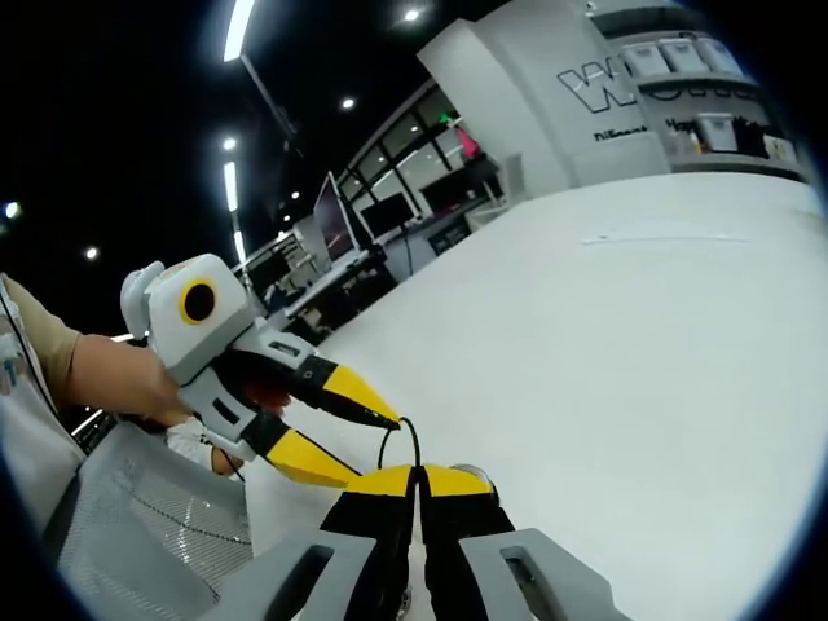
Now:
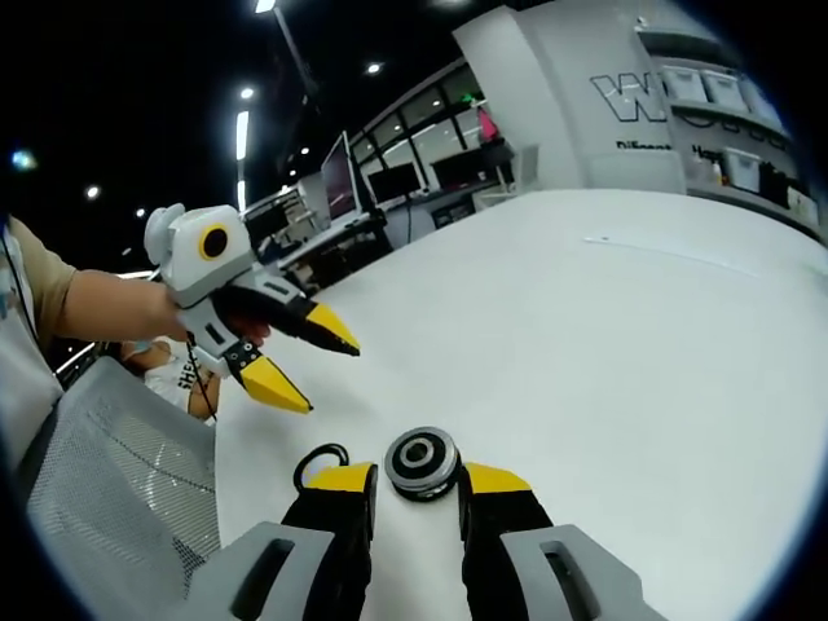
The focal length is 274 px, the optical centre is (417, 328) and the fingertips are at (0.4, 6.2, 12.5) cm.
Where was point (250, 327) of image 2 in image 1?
[266, 397]
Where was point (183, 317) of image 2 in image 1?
[183, 396]
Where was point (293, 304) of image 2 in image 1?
[306, 369]
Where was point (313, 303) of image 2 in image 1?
[331, 364]
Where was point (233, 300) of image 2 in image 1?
[239, 367]
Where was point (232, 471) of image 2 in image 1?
[268, 532]
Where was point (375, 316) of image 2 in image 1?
[389, 355]
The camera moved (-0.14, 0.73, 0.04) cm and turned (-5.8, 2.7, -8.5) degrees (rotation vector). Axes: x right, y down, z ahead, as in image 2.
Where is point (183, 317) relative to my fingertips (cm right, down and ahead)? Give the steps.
Same point in image 1: (183, 396)
Lens distortion: too large to triangulate
Depth ~ 15.7 cm
Right of the camera ~ -18.4 cm
Down from the camera ~ -0.8 cm
Offset = (right, down, depth) - fingertips = (-18.4, -0.8, 15.7) - (0.4, 6.2, 12.5) = (-18.8, -7.0, 3.2) cm
Would the fingertips close on that exact spot? no
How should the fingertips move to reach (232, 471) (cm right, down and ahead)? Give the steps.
Same point in image 1: (268, 532)
Lens distortion: too large to triangulate
Depth ~ 18.8 cm
Right of the camera ~ -17.4 cm
Down from the camera ~ 13.5 cm
Offset = (right, down, depth) - fingertips = (-17.4, 13.5, 18.8) - (0.4, 6.2, 12.5) = (-17.8, 7.3, 6.3) cm
Would the fingertips close on that exact spot? no
